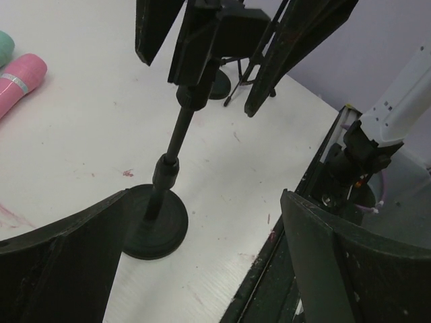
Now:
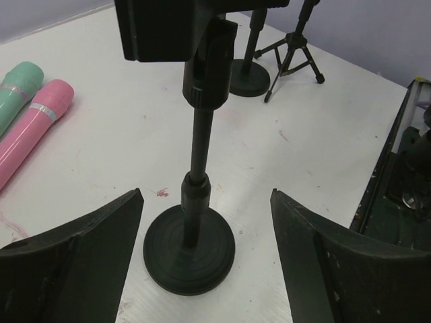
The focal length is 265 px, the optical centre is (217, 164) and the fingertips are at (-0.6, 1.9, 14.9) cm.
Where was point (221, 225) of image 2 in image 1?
[178, 204]
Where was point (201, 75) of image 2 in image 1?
[193, 88]
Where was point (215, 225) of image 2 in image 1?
[173, 204]
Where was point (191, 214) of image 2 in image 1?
[160, 189]
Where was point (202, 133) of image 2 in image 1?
[183, 127]
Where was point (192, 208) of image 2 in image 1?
[162, 183]
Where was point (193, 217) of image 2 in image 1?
[160, 192]
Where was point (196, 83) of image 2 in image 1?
[188, 92]
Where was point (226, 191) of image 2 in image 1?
[184, 177]
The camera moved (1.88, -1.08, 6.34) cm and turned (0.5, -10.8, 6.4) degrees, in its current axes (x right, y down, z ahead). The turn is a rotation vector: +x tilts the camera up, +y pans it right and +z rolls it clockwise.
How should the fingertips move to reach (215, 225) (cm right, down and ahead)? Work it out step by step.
Same point in image 1: (173, 204)
Lens distortion: small
With the camera's turn undone = (173, 204) rotated by (-0.5, 10.8, -6.4) degrees = (228, 208)
Parallax in y = 208 - 225 = -17 px
Pixels from centre = 208 - 164 = 44 px
Depth = (focal length * move down - pixels from centre * move ahead) / parallax = (265 * (-1.08) - 44 * 6.34) / (-17) = (-286.2 - 278.96) / (-17) = -565.16 / (-17) = 33.2 cm
Right of the camera = (x - centre x) * depth / focal length = (215 - 217) * 33.2 / 265 = -0.3 cm
Down from the camera = (y - centre y) * depth / focal length = (225 - 164) * 33.2 / 265 = 7.6 cm
From the fingertips = (right, down, depth) - fingertips = (-0.3, 7.6, 33.2) - (-0.6, 1.9, 14.9) = (0.3, 5.7, 18.3) cm
If I closed now, would that point be between the fingertips? no
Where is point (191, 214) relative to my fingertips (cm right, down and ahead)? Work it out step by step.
Same point in image 1: (160, 189)
Lens distortion: small
With the camera's turn undone = (160, 189) rotated by (-0.5, 10.8, -6.4) degrees = (214, 194)
Parallax in x = 214 - 191 = 23 px
Pixels from centre = 214 - 217 = -3 px
Depth = (focal length * move right - pixels from centre * move ahead) / parallax = (265 * 1.88 - (-3) * 6.34) / 23 = (498.2 - (-19.02)) / 23 = 517.22 / 23 = 22.5 cm
Right of the camera = (x - centre x) * depth / focal length = (191 - 217) * 22.5 / 265 = -2.2 cm
Down from the camera = (y - centre y) * depth / focal length = (214 - 164) * 22.5 / 265 = 4.2 cm
From the fingertips = (right, down, depth) - fingertips = (-2.2, 4.2, 22.5) - (-0.6, 1.9, 14.9) = (-1.6, 2.3, 7.6) cm
If I closed now, would that point be between the fingertips? no
